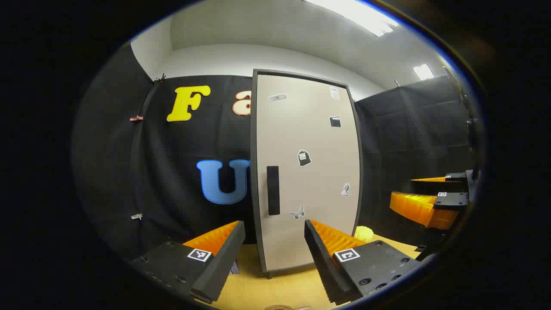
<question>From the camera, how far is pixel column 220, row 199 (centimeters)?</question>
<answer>72.0 centimeters</answer>
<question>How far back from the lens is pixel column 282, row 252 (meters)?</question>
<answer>0.343 meters</answer>
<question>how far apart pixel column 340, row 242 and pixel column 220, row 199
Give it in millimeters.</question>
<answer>761 millimeters</answer>
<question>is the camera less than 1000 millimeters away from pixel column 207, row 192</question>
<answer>yes</answer>
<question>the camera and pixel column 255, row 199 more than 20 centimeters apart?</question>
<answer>yes</answer>
